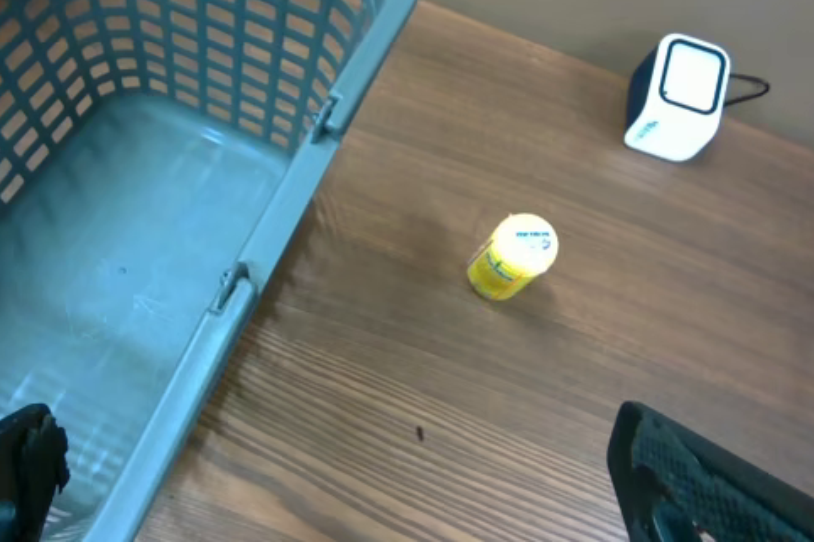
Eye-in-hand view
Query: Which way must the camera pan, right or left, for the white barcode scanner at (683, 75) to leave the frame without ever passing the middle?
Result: left
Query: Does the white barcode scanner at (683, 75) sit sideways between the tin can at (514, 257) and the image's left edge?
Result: no
